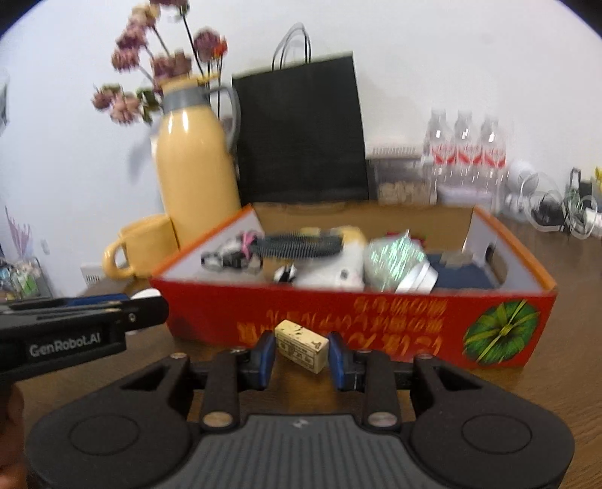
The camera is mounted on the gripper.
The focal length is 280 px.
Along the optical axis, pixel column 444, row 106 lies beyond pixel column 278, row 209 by 71 mm.
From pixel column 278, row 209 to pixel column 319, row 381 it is 273 mm.
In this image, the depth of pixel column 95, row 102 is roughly 437 mm.
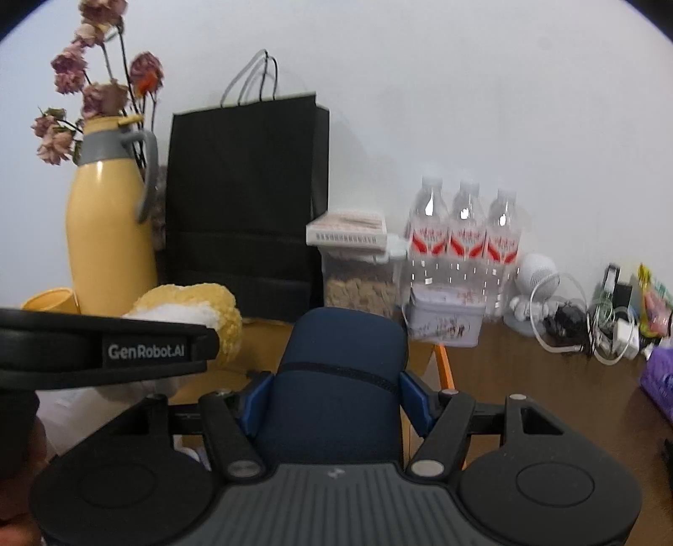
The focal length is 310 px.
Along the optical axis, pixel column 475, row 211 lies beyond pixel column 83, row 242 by 142 mm.
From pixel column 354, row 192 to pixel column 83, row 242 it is 424 mm.
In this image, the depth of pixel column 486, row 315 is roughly 492 mm.
